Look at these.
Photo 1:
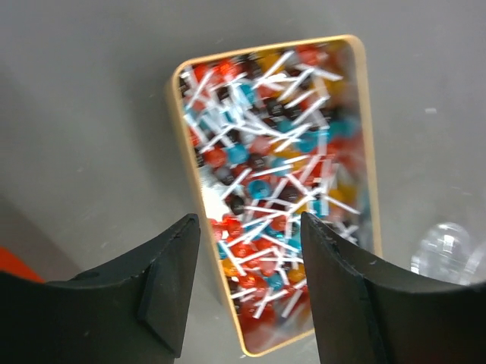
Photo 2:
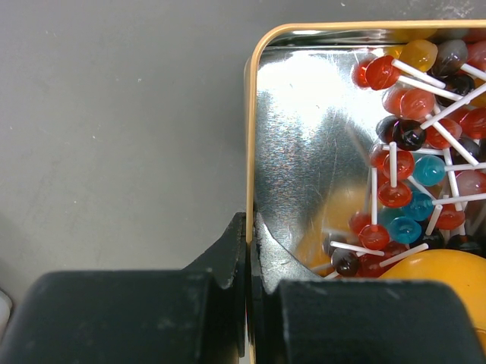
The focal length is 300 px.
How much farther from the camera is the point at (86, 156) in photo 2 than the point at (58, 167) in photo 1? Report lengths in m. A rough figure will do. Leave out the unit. 0.03
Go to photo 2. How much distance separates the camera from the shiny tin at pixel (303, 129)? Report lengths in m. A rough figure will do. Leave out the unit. 0.15
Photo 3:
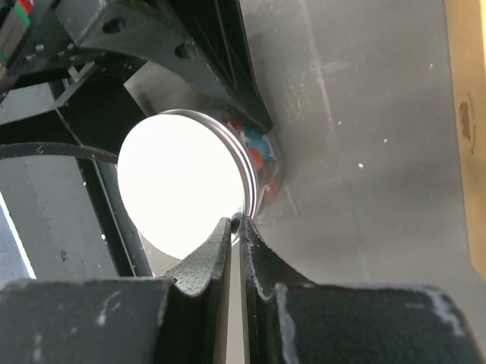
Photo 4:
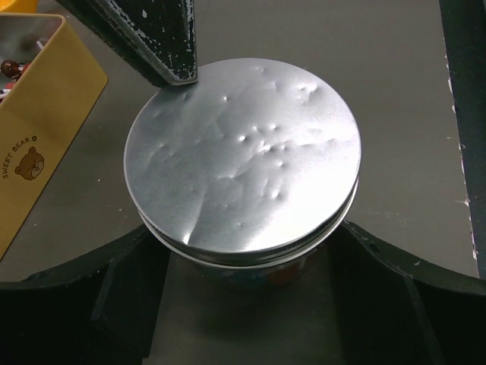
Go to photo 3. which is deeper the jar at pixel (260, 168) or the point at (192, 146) jar at pixel (260, 168)
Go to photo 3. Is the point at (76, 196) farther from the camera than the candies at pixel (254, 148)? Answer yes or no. Yes
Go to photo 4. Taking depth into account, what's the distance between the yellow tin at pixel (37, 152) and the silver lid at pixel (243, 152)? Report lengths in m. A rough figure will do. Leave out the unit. 0.16
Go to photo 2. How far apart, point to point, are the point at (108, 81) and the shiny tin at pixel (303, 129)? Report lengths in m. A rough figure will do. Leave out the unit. 0.13
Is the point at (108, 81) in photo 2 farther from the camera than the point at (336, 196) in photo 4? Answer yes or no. Yes
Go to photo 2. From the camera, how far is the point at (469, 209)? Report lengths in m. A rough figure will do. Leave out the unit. 0.14
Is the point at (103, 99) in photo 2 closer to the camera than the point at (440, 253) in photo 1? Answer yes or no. Yes
